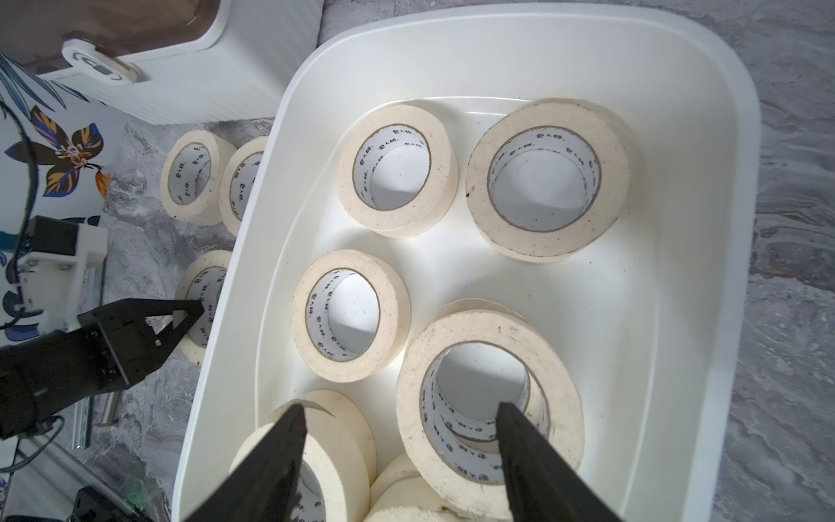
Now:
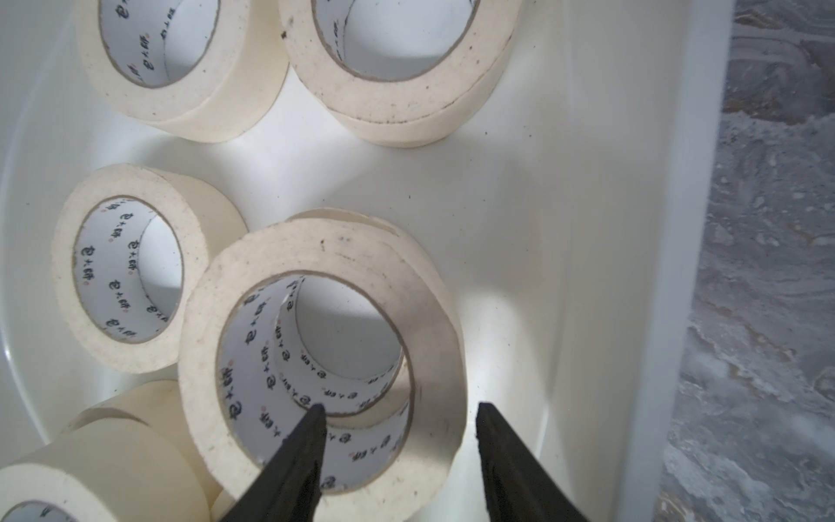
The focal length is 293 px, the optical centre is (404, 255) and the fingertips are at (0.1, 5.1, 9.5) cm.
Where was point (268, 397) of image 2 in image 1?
[434, 415]
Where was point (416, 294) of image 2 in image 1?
[556, 368]
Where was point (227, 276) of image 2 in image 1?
[437, 336]
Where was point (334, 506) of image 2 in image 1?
[488, 492]
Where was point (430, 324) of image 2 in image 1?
[563, 388]
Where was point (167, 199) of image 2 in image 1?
[376, 275]
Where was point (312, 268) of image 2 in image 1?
[491, 341]
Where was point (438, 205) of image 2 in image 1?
[551, 304]
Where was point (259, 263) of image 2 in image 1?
[458, 332]
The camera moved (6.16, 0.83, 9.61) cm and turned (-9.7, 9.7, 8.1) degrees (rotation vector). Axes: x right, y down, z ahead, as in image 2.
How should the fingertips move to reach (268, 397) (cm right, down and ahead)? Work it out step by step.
Same point in image 1: (434, 415)
Lens distortion: small
Without the rotation = (434, 415) rotated by (9.7, -9.7, -8.1) degrees = (401, 353)
Shift in x = 401 - 268 = 133 px
Pixels from centre = 401 - 404 = -3 px
Depth = (focal length · move right - pixels from centre · move ahead) / shift = (293 · 6.16 - (-3) · 9.61) / 133 = (1804.88 - (-28.83)) / 133 = 1833.71 / 133 = 13.8 cm
Right of the camera ≈ -6.4 cm
Down from the camera ≈ 6.3 cm
Offset = (right, down, depth) - fingertips = (-6.4, 6.3, 13.8) - (0.1, 5.1, 9.5) = (-6.5, 1.2, 4.3) cm
Would the fingertips close on that exact spot? no
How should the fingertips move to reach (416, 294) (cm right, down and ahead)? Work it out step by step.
Same point in image 1: (556, 368)
Lens distortion: small
Without the rotation = (556, 368) rotated by (9.7, -9.7, -8.1) degrees = (502, 292)
Shift in x = 502 - 416 = 86 px
Pixels from centre = 502 - 404 = 98 px
Depth = (focal length · move right - pixels from centre · move ahead) / shift = (293 · 6.16 - 98 · 9.61) / 86 = (1804.88 - 941.78) / 86 = 863.1 / 86 = 10.0 cm
Right of the camera = (x - centre x) · depth / focal length = (416 - 404) · 10.0 / 293 = 0.4 cm
Down from the camera = (y - centre y) · depth / focal length = (294 - 255) · 10.0 / 293 = 1.3 cm
Offset = (right, down, depth) - fingertips = (0.4, 1.3, 10.0) - (0.1, 5.1, 9.5) = (0.3, -3.8, 0.5) cm
Would the fingertips close on that exact spot? no
